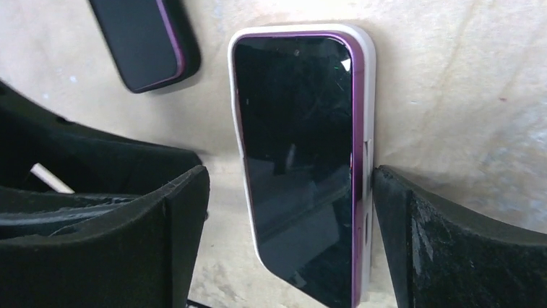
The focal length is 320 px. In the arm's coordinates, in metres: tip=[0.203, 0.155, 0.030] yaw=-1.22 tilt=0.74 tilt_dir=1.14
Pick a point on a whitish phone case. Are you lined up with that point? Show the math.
Whitish phone case: pixel (370, 106)
Going straight down, the gripper lands at: (297, 167)
Gap right in the picture ≈ 0.031 m
Gap up in the picture ≈ 0.033 m
Picture right, in the arm's axes = (cos(yaw), sin(yaw)) = (cos(-1.22), sin(-1.22)) = (0.344, -0.939)
Picture up, in the arm's axes = (-sin(yaw), cos(yaw)) = (0.939, 0.344)
Move = gap right × picture right + gap up × picture up = 0.031 × (0.344, -0.939) + 0.033 × (0.939, 0.344) = (0.042, -0.018) m
Target = tip + move = (0.203, 0.155) + (0.042, -0.018) = (0.245, 0.137) m
Length of the move = √(0.042² + (-0.018)²) = 0.046 m
Lined up (within 0.02 m)? 0.046 ≥ 0.02, so no
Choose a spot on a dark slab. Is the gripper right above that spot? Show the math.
Dark slab: pixel (134, 26)
Going straight down, the gripper lands at: (297, 167)
Gap right in the picture ≈ -0.115 m
Gap up in the picture ≈ 0.062 m
Picture right, in the arm's axes = (cos(yaw), sin(yaw)) = (cos(-1.22), sin(-1.22)) = (0.344, -0.939)
Picture up, in the arm's axes = (-sin(yaw), cos(yaw)) = (0.939, 0.344)
Move = gap right × picture right + gap up × picture up = -0.115 × (0.344, -0.939) + 0.062 × (0.939, 0.344) = (0.019, 0.129) m
Target = tip + move = (0.203, 0.155) + (0.019, 0.129) = (0.222, 0.284) m
Length of the move = √(0.019² + 0.129²) = 0.130 m
Lined up (within 0.02 m)? 0.130 ≥ 0.02, so no
